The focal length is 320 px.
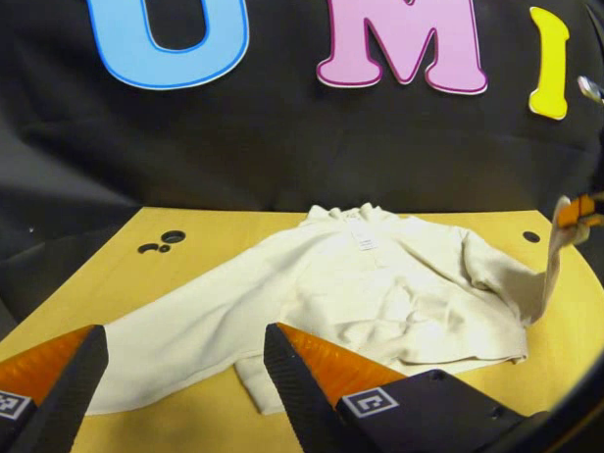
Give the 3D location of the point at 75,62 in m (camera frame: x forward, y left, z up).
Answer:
(0.420, 0.425, 0.377)

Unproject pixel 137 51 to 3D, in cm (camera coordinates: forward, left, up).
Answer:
(42.7, 27.3, 36.4)

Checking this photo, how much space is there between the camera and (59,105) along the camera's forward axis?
18.50 inches

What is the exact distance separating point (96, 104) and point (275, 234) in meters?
0.488

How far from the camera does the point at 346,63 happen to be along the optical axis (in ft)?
1.565

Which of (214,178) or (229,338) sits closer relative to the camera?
(229,338)

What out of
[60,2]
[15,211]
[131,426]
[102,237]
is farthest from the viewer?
[102,237]

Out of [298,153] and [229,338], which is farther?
[298,153]

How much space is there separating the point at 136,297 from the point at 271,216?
36.8cm

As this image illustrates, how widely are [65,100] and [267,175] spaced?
48.3cm

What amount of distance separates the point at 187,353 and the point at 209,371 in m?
0.047

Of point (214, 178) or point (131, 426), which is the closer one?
point (131, 426)

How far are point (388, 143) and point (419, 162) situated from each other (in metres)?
0.089

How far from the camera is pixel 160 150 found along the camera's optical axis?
589 millimetres

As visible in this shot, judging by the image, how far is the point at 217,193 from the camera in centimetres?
69.0

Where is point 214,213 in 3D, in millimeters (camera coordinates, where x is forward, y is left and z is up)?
(723, 208, 35)

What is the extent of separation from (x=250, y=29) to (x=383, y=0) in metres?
0.256

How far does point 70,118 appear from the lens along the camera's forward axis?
19.45 inches

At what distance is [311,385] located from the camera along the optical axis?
4.13 inches

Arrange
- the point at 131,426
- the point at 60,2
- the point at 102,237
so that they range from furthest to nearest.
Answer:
the point at 102,237
the point at 60,2
the point at 131,426

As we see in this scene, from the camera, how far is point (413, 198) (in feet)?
2.298

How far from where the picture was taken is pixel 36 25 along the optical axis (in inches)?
13.24

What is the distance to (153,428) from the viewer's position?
26.2 centimetres
